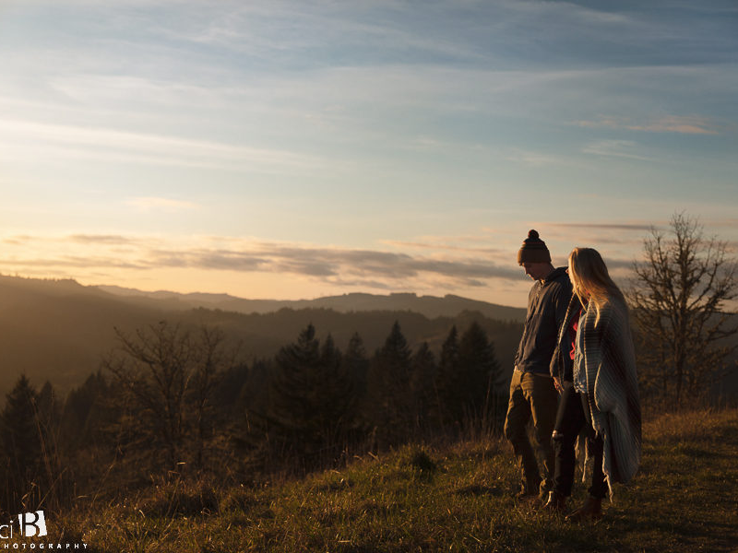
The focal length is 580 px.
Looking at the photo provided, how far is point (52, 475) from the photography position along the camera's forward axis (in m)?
5.96

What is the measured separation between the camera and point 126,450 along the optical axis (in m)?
27.0

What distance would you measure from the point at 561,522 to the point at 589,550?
42 centimetres

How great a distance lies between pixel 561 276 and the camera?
536cm

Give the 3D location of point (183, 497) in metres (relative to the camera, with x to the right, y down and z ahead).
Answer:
(-1.96, 2.33, 6.12)

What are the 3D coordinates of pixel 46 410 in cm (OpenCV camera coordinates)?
(-395, 165, 712)

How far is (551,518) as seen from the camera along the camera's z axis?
16.0 ft

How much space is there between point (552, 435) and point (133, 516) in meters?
4.08

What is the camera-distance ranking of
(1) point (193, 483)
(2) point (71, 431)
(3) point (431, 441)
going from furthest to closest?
1. (2) point (71, 431)
2. (3) point (431, 441)
3. (1) point (193, 483)

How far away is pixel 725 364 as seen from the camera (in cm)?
2213

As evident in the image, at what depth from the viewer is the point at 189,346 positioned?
30079mm

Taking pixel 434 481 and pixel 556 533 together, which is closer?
pixel 556 533

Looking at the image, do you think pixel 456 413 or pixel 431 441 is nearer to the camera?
pixel 431 441

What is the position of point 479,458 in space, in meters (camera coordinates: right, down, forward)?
(1.45, 2.41, 7.70)

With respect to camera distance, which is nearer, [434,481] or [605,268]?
[605,268]

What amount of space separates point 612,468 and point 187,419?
1042 inches

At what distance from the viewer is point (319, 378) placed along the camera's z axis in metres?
34.2

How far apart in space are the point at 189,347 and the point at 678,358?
22.3 metres

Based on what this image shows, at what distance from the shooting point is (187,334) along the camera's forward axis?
28.5 meters

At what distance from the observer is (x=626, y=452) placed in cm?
466

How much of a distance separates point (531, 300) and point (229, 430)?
28233 mm

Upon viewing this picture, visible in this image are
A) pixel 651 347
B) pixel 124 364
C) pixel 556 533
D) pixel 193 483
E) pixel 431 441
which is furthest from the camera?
pixel 124 364

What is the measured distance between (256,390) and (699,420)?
5982 cm
